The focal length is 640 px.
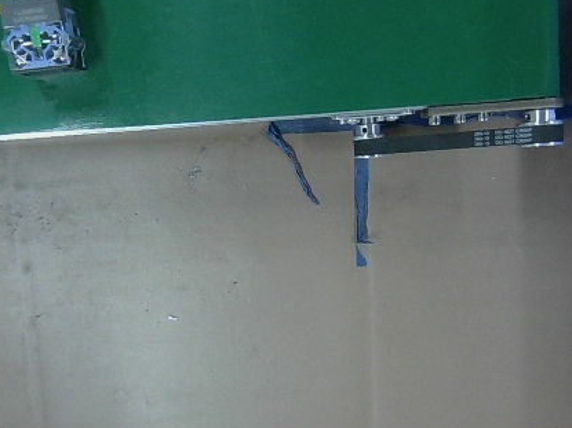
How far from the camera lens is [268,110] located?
381 millimetres

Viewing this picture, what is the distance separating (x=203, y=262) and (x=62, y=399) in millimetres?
150

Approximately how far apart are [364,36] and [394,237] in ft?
0.482

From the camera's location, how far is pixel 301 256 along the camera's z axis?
0.459 meters

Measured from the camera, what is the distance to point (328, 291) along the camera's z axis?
0.460 m

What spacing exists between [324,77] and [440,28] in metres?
0.072

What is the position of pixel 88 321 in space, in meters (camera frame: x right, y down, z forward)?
(-0.144, 0.079, 0.469)

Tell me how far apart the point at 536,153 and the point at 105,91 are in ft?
0.949

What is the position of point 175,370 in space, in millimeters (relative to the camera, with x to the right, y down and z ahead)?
(-82, 116, 470)

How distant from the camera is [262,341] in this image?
1.528 ft

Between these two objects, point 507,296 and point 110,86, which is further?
point 507,296

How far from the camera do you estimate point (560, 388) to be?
46.0 centimetres

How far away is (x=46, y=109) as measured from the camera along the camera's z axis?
38.6 cm

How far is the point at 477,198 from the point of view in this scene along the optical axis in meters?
0.450

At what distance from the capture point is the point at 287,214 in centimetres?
45.6

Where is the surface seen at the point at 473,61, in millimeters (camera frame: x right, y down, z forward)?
(108, -88, 374)

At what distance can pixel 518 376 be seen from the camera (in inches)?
18.13

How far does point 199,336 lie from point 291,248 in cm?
9.4

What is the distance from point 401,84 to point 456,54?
3.6 centimetres

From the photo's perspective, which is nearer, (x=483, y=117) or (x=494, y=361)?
(x=483, y=117)

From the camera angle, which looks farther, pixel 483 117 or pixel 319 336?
pixel 319 336
